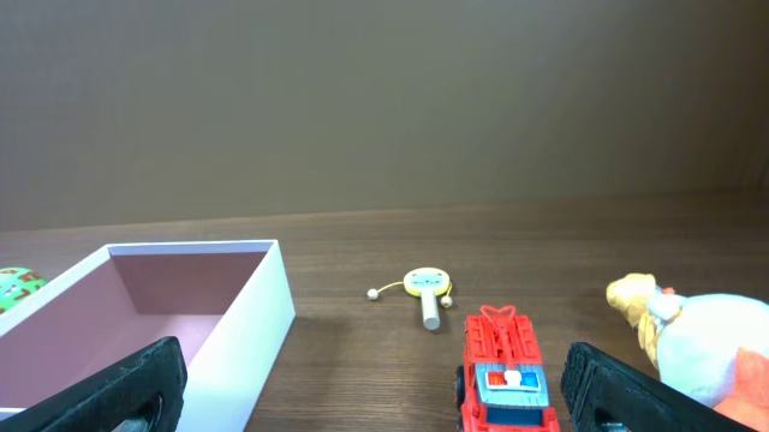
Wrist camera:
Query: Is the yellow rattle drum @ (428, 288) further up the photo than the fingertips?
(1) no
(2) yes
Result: (2) yes
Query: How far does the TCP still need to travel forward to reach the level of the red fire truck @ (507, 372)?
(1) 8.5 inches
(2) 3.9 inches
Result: (2) 3.9 inches
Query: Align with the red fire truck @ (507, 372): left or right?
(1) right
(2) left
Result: (1) right
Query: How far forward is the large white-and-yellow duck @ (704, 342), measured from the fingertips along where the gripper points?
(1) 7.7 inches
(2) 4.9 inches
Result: (2) 4.9 inches
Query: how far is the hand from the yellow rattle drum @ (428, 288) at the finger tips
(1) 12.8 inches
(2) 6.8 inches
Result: (1) 12.8 inches
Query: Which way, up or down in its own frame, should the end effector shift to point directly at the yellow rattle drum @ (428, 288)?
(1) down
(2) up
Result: (1) down
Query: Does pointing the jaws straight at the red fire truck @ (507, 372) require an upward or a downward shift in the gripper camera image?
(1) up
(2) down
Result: (2) down
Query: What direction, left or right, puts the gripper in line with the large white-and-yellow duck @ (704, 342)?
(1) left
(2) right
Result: (2) right
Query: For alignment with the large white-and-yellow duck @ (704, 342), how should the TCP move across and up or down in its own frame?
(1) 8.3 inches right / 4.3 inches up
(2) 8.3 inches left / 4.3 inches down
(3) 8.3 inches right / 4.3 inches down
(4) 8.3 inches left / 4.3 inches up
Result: (3) 8.3 inches right / 4.3 inches down
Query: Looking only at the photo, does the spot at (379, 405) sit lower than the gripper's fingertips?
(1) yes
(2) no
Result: (1) yes
